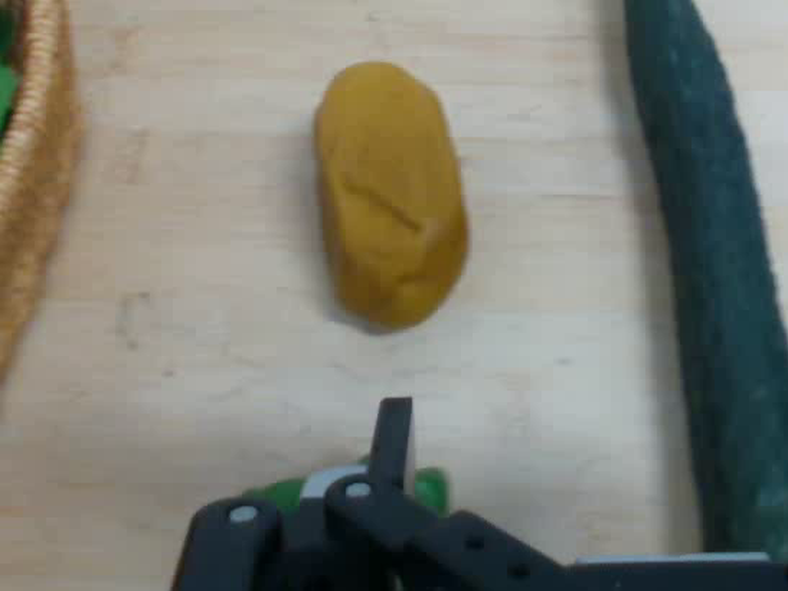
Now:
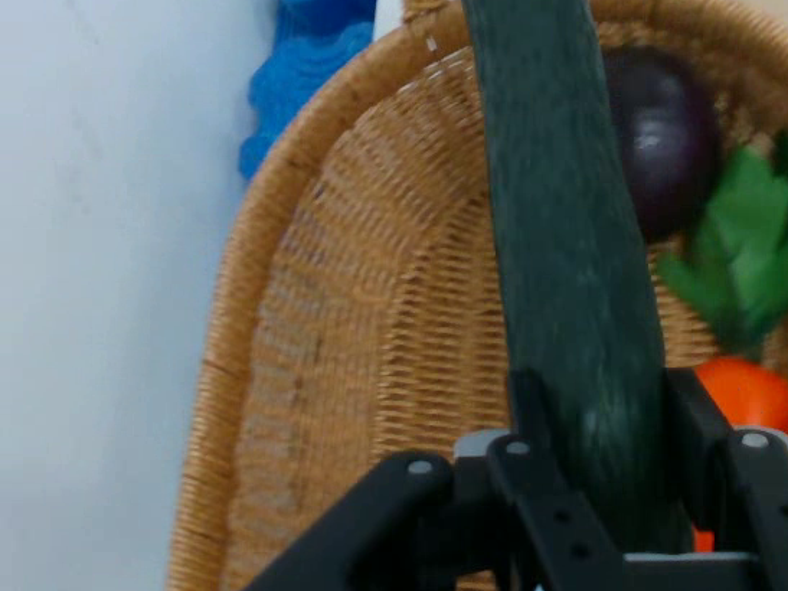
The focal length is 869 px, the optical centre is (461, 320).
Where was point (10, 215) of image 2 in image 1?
out of view
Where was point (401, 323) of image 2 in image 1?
out of view
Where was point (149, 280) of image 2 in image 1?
out of view
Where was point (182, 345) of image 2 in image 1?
out of view
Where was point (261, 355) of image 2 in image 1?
out of view
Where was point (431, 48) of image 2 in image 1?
out of view
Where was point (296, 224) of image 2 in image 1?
out of view
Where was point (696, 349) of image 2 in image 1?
out of view
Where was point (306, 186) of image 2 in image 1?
out of view
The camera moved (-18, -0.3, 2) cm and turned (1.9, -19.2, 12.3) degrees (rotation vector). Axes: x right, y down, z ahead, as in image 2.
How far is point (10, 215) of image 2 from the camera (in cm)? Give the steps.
Match in image 1: out of view, so can't triangulate
Depth by eye ~ 42.8 cm
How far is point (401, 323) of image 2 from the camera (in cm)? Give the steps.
Match in image 1: out of view, so can't triangulate
Depth by eye ~ 40.4 cm
